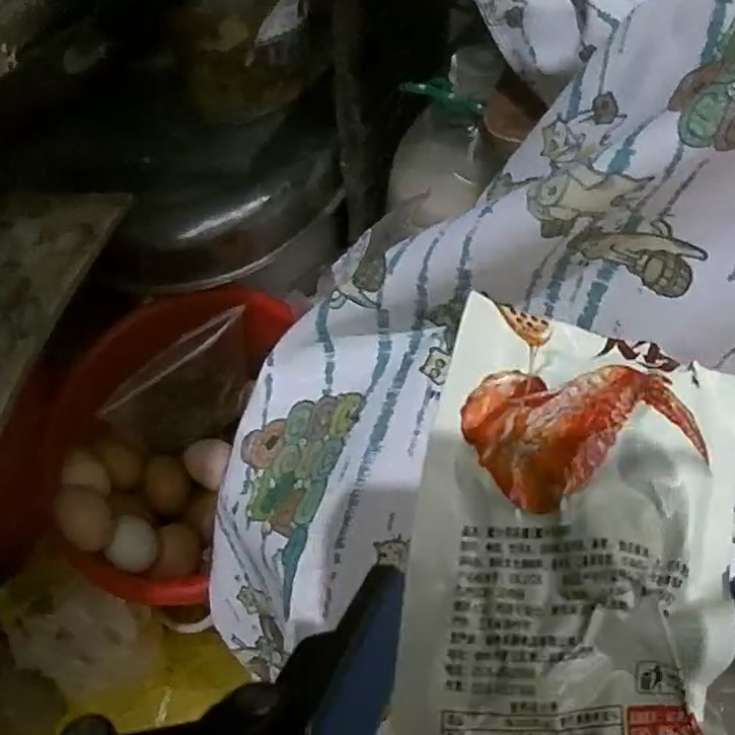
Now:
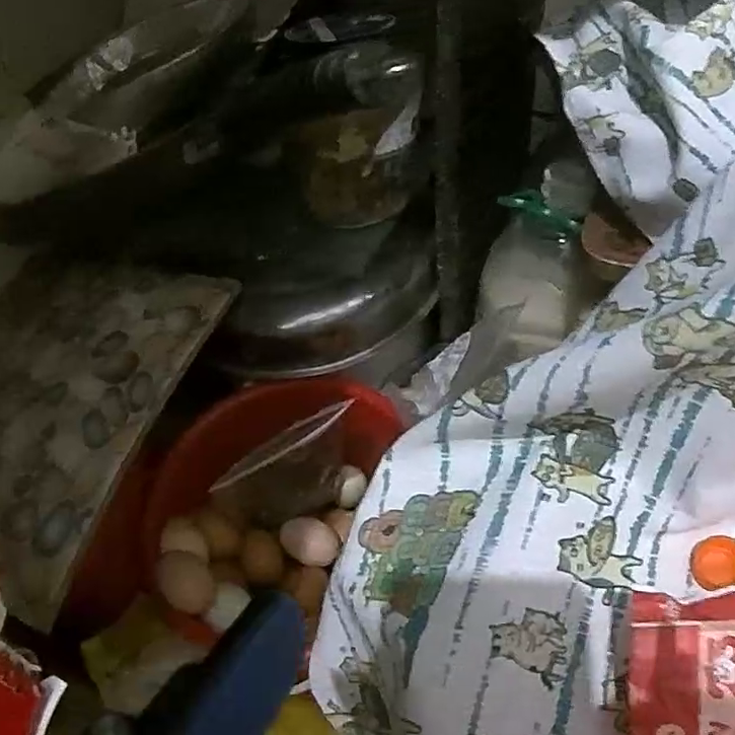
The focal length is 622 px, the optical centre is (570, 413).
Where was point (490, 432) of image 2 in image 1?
[374, 325]
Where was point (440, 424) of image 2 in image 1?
[319, 319]
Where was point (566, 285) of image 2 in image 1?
[475, 175]
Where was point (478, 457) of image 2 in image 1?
[364, 355]
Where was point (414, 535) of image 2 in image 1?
[296, 446]
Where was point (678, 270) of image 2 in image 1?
[575, 131]
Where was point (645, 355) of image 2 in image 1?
[531, 221]
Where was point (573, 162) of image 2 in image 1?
[481, 47]
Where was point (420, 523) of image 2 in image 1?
[303, 432]
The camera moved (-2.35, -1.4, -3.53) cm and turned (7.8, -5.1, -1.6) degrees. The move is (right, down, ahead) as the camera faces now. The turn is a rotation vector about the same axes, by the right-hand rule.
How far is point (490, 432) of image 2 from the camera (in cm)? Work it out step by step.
Same point in image 1: (374, 325)
Lens distortion: too large to triangulate
Depth ≈ 31.8 cm
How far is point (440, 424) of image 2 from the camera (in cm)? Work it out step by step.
Same point in image 1: (319, 319)
Lens distortion: too large to triangulate
Depth ≈ 31.3 cm
